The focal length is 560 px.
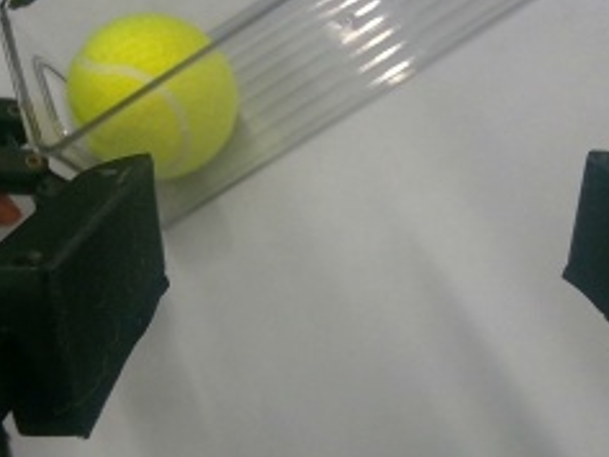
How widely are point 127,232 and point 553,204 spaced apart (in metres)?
0.165

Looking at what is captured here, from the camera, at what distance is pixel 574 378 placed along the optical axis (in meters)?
0.177

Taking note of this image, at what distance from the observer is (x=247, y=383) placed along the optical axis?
0.212 m

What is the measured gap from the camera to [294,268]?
225mm

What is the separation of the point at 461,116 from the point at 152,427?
17.3 centimetres

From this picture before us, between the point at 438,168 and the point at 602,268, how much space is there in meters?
0.136

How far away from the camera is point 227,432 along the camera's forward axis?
20.7cm

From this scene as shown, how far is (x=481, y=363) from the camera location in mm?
188

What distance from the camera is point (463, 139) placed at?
0.224 metres

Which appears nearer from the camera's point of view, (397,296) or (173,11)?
(397,296)

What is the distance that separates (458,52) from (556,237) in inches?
3.77

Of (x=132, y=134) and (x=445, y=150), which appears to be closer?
(x=132, y=134)

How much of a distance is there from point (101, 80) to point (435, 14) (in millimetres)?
150

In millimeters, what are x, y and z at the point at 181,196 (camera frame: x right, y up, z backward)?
(-55, 15, -254)

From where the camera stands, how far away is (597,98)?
212 millimetres

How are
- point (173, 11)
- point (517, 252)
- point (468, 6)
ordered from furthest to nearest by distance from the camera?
point (173, 11)
point (468, 6)
point (517, 252)

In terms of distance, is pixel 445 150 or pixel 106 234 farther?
pixel 445 150

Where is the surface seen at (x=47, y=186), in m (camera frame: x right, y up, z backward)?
(-0.093, 0.016, -0.206)

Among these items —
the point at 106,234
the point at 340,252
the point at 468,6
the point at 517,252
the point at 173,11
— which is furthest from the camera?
the point at 173,11

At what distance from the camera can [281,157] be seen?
0.819 ft

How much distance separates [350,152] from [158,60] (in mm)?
86

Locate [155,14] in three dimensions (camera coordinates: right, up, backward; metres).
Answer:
(-0.061, 0.088, -0.226)

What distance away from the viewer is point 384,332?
20.3 cm
